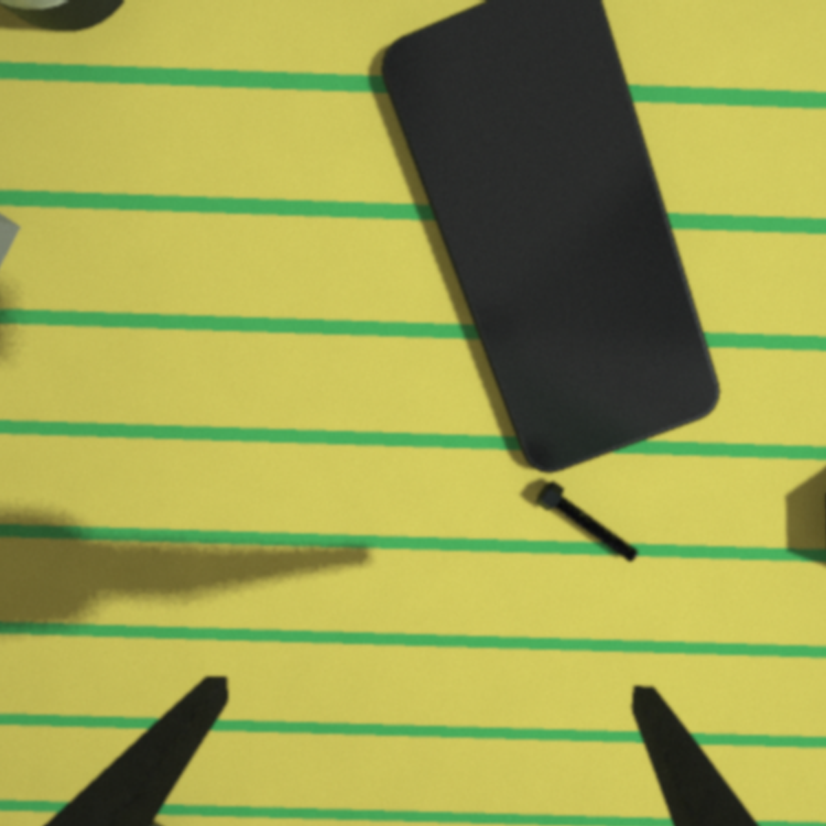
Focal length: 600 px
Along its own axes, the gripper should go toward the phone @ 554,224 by 3.5 centimetres to the right and 11.1 centimetres up.
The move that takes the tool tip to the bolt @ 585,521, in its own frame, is 4.9 centimetres to the right, 0.9 centimetres up and 8.9 centimetres forward.
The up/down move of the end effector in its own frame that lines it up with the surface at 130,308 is 8.4 centimetres up.
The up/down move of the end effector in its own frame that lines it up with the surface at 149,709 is 7.3 centimetres down.
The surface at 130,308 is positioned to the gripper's left.
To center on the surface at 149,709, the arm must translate left.
